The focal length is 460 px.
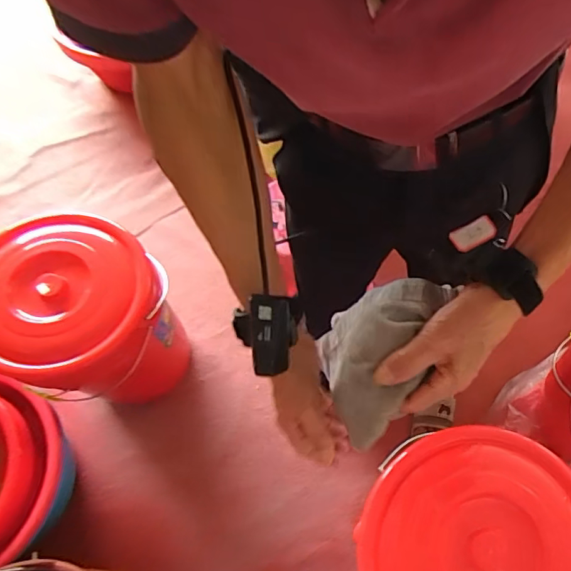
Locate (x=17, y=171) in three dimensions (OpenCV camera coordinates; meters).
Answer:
(-0.838, -0.338, 1.842)

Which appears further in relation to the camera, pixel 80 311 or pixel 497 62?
pixel 80 311

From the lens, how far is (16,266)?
42.26 inches

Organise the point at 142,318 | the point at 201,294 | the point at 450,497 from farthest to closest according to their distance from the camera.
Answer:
the point at 201,294 → the point at 142,318 → the point at 450,497

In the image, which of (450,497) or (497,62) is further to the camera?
(450,497)

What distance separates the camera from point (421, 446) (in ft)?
1.973

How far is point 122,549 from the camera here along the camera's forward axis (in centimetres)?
106.9

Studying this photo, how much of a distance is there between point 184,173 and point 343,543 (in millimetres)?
958

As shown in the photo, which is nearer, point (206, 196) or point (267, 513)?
point (206, 196)

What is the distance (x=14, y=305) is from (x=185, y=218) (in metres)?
0.678

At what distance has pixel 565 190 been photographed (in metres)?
0.355

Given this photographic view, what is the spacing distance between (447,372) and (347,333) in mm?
129

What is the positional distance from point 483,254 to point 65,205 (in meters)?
1.562

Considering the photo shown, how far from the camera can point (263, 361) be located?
0.416 meters

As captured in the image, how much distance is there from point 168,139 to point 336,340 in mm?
260

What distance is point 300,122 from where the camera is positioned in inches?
21.58

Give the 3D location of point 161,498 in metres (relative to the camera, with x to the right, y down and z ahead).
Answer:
(-0.301, 0.534, 1.157)

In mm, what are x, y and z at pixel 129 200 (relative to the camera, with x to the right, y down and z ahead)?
(-471, -245, 1713)

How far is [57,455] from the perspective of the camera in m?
1.098

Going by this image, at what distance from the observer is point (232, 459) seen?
118.1cm

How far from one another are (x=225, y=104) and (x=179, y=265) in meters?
1.148

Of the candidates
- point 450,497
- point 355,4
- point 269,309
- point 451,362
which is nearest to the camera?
point 355,4

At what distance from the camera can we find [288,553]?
1047 millimetres
